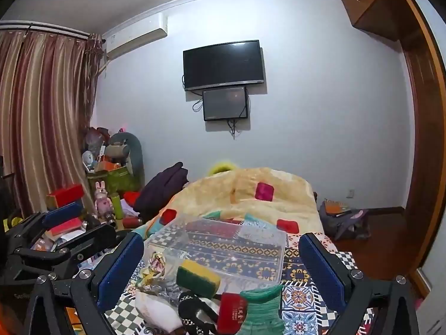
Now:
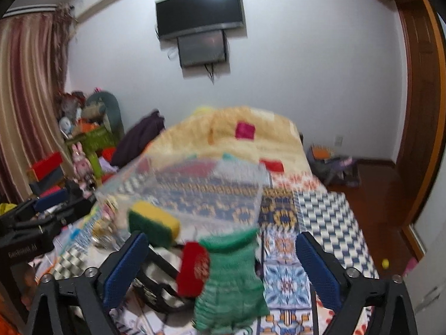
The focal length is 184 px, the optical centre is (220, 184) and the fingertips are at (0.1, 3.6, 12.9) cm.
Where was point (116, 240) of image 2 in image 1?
[164, 289]
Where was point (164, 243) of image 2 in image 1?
[207, 294]
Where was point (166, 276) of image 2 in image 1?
[209, 319]
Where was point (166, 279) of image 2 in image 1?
[209, 321]
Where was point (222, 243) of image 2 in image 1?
[257, 296]
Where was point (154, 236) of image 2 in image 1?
[201, 289]
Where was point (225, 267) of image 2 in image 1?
[258, 312]
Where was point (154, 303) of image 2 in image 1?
out of view
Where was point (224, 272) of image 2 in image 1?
[257, 315]
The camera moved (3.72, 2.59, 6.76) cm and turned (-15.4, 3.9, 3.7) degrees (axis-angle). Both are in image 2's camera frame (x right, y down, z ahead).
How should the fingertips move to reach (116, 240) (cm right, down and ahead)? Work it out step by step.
Match in image 1: (164, 289)
Lens distortion: too large to triangulate
Depth ≈ 19.6 cm
Right of the camera ≈ -13.1 cm
Down from the camera ≈ 7.1 cm
Offset = (right, down, depth) − fingertips = (-13.1, 7.1, 19.6) − (0.1, 3.6, 12.9) = (-13.2, 3.5, 6.7) cm
Would closing now pinch that exact spot? no
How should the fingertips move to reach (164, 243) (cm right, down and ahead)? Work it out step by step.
Match in image 1: (207, 294)
Lens distortion: too large to triangulate
Depth ≈ 19.7 cm
Right of the camera ≈ -6.4 cm
Down from the camera ≈ 6.8 cm
Offset = (right, down, depth) − fingertips = (-6.4, 6.8, 19.7) − (0.1, 3.6, 12.9) = (-6.5, 3.2, 6.8) cm
Would closing now pinch that exact spot? no
